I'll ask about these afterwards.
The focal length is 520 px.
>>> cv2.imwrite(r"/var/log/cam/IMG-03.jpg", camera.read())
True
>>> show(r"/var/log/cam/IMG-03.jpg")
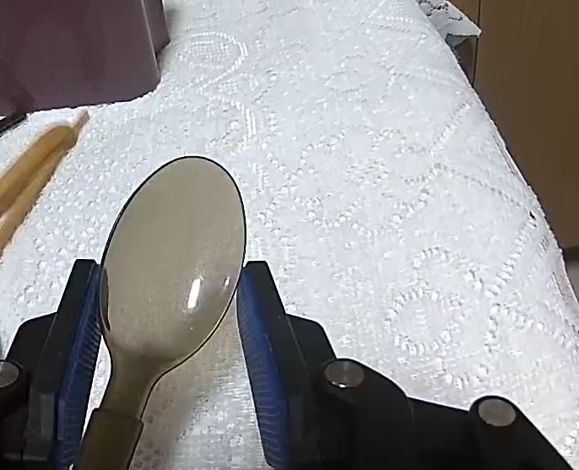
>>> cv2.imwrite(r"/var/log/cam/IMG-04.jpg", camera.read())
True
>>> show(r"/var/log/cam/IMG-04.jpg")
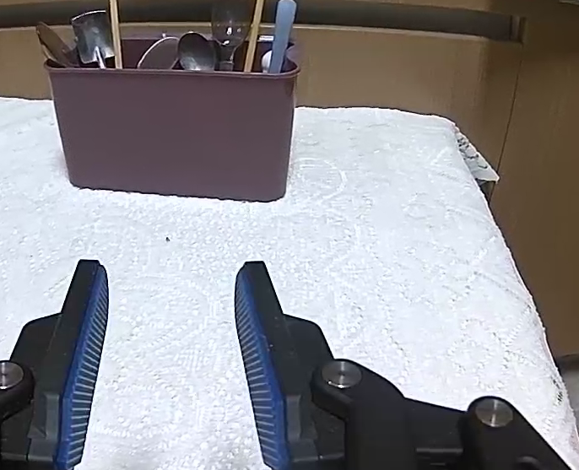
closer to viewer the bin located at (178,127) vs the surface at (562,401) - the surface at (562,401)
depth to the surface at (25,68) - 50.4 centimeters
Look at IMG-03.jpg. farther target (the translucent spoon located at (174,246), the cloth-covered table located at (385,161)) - the cloth-covered table
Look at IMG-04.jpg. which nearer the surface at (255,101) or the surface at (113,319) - the surface at (113,319)
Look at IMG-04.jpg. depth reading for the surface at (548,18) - 48.4 centimeters
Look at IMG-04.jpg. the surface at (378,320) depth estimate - 30.7 centimeters
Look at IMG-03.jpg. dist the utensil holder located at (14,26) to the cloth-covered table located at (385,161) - 19.7 centimeters
